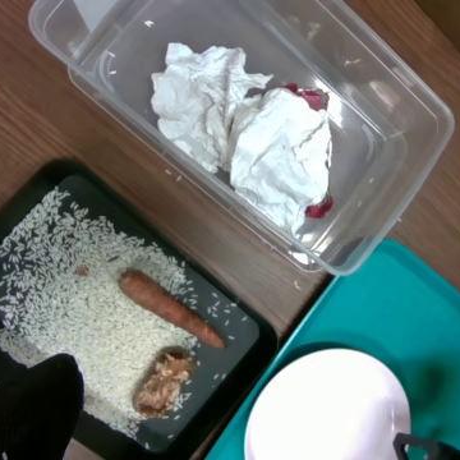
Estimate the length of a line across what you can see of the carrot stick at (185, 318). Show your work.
Physical size ~ 12.1 cm
Edge pixels: (121, 275), (224, 344)
Apparent size = sqrt((224 - 121)**2 + (344 - 275)**2) = 124 px
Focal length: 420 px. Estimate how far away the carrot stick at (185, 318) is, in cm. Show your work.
Distance from the camera = focal length * physical size / apparent size = 420 * 12.1 / 124 = 41.0 cm
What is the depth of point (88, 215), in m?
0.393
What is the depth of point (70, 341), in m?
0.390
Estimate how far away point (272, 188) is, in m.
0.393
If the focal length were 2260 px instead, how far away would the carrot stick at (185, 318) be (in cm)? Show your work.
Distance from the camera = focal length * physical size / apparent size = 2260 * 12.1 / 124 = 220.5 cm
